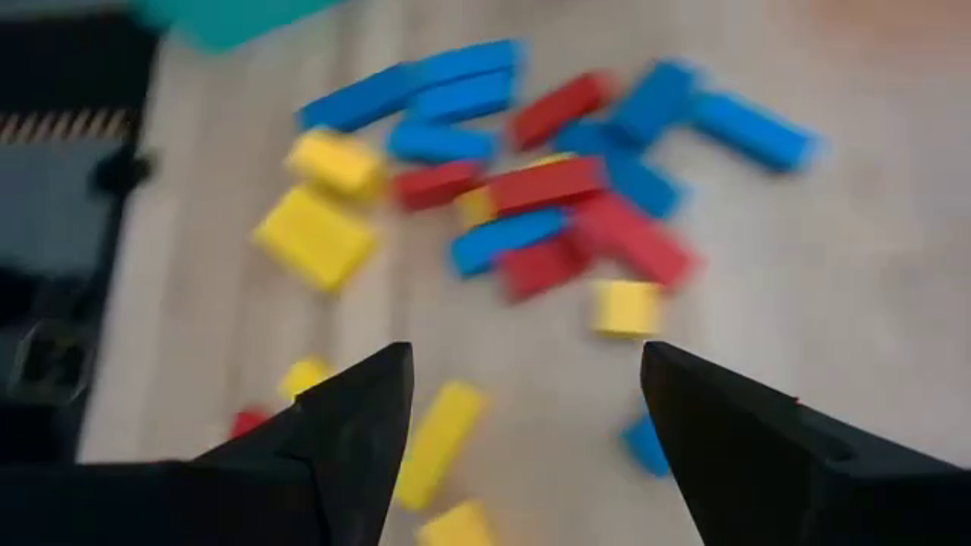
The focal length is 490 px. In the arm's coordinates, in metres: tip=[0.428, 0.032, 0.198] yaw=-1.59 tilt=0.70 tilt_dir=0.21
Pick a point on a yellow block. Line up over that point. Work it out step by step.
Yellow block: at (443, 429)
Going straight down, the gripper lands at: (565, 410)
Offset right in the picture ≈ -0.072 m
Offset up in the picture ≈ -0.011 m
Picture right, in the arm's axes = (cos(yaw), sin(yaw)) = (cos(-1.59), sin(-1.59)) = (-0.019, -1.000)
Picture up, in the arm's axes = (-sin(yaw), cos(yaw)) = (1.000, -0.019)
Move = offset right · picture right + offset up · picture up = -0.072 · (-0.019, -1.000) + (-0.011) · (1.000, -0.019) = (-0.010, 0.072) m
Target = tip + move = (0.428, 0.032) + (-0.010, 0.072) = (0.418, 0.104) m
Length of the move = √((-0.010)² + 0.072²) = 0.073 m
Already lined up (within 0.02 m)? 0.073 ≥ 0.02, so no
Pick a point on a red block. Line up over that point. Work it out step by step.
Red block: at (584, 93)
Going straight down, the gripper lands at: (565, 410)
Offset right in the picture ≈ 0.023 m
Offset up in the picture ≈ 0.209 m
Picture right, in the arm's axes = (cos(yaw), sin(yaw)) = (cos(-1.59), sin(-1.59)) = (-0.019, -1.000)
Picture up, in the arm's axes = (-sin(yaw), cos(yaw)) = (1.000, -0.019)
Move = offset right · picture right + offset up · picture up = 0.023 · (-0.019, -1.000) + 0.209 · (1.000, -0.019) = (0.209, -0.027) m
Target = tip + move = (0.428, 0.032) + (0.209, -0.027) = (0.637, 0.005) m
Length of the move = √(0.209² + (-0.027)²) = 0.211 m
Already lined up (within 0.02 m)? 0.211 ≥ 0.02, so no
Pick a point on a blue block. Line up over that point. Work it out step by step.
Blue block: at (733, 120)
Going straight down, the gripper lands at: (565, 410)
Offset right in the picture ≈ 0.117 m
Offset up in the picture ≈ 0.180 m
Picture right, in the arm's axes = (cos(yaw), sin(yaw)) = (cos(-1.59), sin(-1.59)) = (-0.019, -1.000)
Picture up, in the arm's axes = (-sin(yaw), cos(yaw)) = (1.000, -0.019)
Move = offset right · picture right + offset up · picture up = 0.117 · (-0.019, -1.000) + 0.180 · (1.000, -0.019) = (0.178, -0.120) m
Target = tip + move = (0.428, 0.032) + (0.178, -0.120) = (0.606, -0.088) m
Length of the move = √(0.178² + (-0.120)²) = 0.215 m
Already lined up (within 0.02 m)? 0.215 ≥ 0.02, so no
